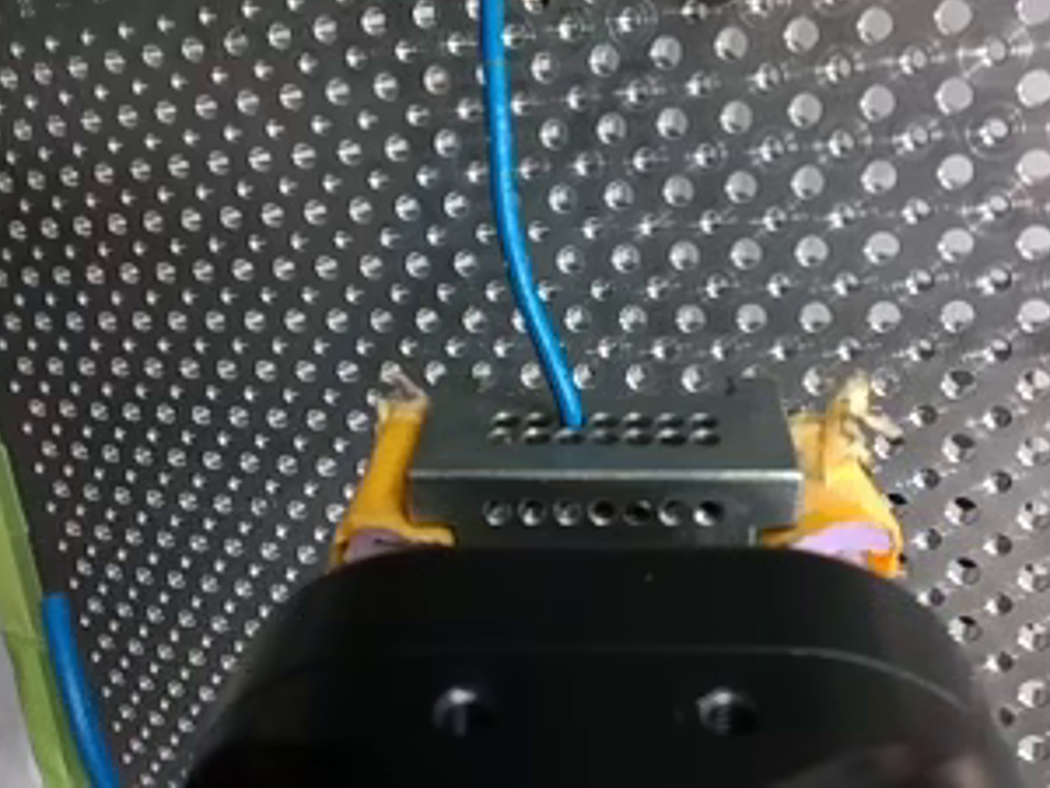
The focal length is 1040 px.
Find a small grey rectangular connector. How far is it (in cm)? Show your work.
Location: (670, 474)
Endpoints: (414, 464), (796, 464)
Size in the image = 796 - 414 = 382 px
True size: about 4.2 cm
Distance from the camera = focal length * true size / size in the image = 1040 * 4.2 / 382 = 11.4 cm
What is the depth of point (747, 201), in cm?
31.3
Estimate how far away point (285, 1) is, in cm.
35.8
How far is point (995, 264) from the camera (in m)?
0.290
